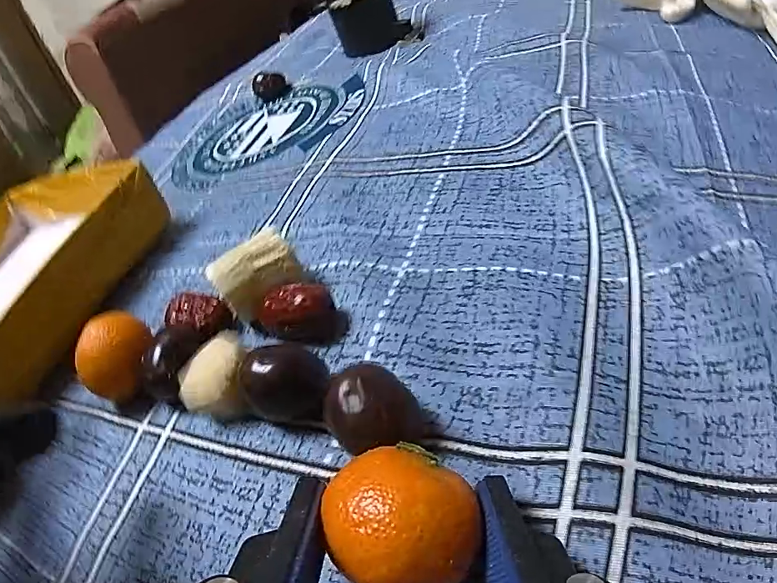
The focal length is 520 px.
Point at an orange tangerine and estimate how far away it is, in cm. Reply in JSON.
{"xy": [399, 521], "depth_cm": 9.7}
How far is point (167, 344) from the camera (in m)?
0.175
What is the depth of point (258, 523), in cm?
14.3
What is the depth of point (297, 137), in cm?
30.8
